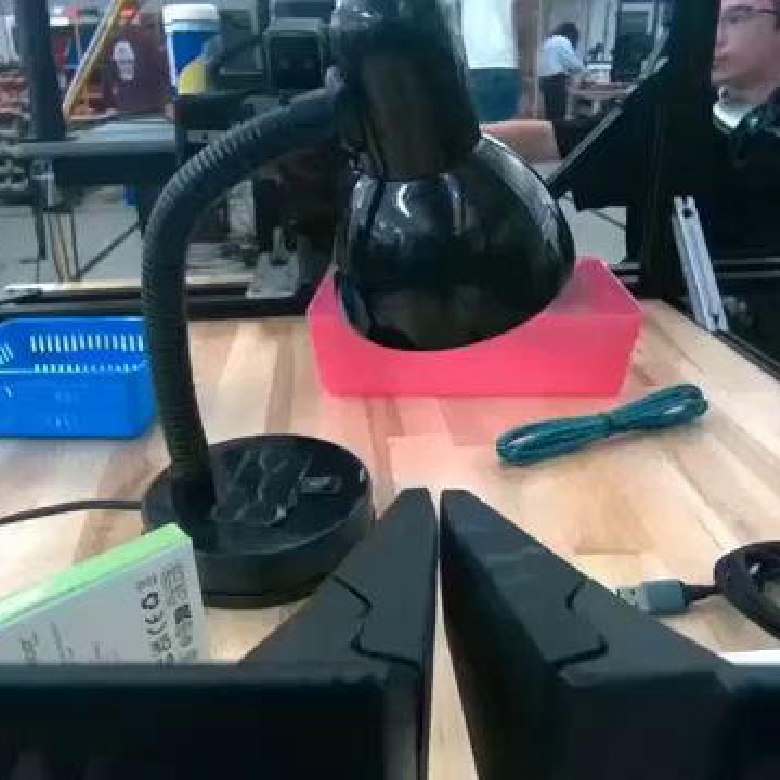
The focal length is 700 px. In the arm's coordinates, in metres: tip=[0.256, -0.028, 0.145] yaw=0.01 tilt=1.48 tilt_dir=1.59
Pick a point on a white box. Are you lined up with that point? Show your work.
White box: pixel (113, 614)
Spot straight below the gripper: below the picture
Gap right in the picture ~ -0.105 m
Gap up in the picture ~ 0.098 m
Picture right, in the arm's axes = (cos(yaw), sin(yaw)) = (cos(0.01), sin(0.01)) = (1.000, 0.010)
Picture up, in the arm's axes = (-sin(yaw), cos(yaw)) = (-0.010, 1.000)
Move = gap right * picture right + gap up * picture up = -0.105 * (1.000, 0.010) + 0.098 * (-0.010, 1.000) = (-0.106, 0.097) m
Target = tip + move = (0.256, -0.028) + (-0.106, 0.097) = (0.150, 0.069) m
Length of the move = sqrt((-0.106)**2 + 0.097**2) = 0.144 m
Lined up (within 0.02 m)? 0.144 >= 0.02, so no
